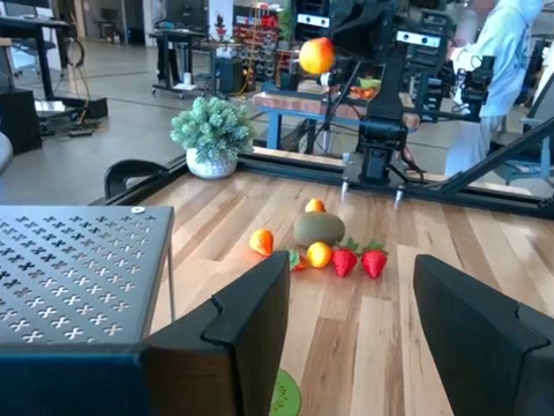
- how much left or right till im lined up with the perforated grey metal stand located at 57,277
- About 15.5 cm to the left.
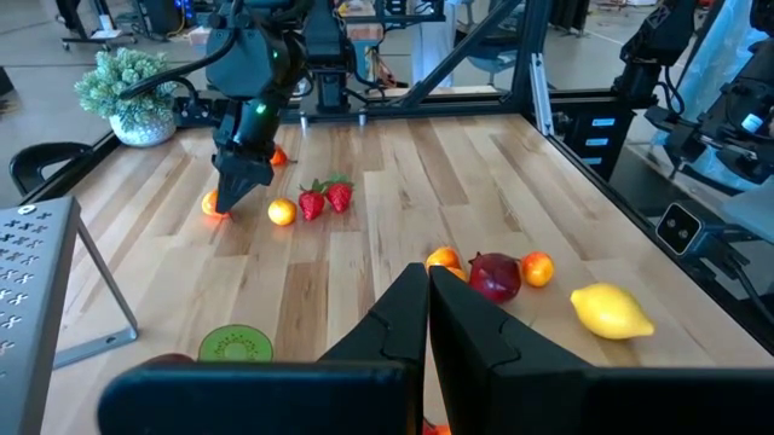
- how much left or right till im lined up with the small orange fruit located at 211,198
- About 22.8 cm to the left.
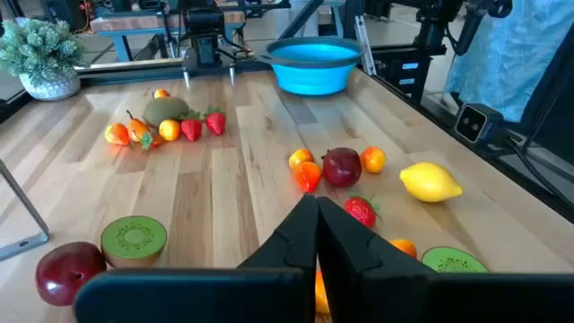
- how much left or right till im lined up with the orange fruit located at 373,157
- About 9.6 cm to the right.
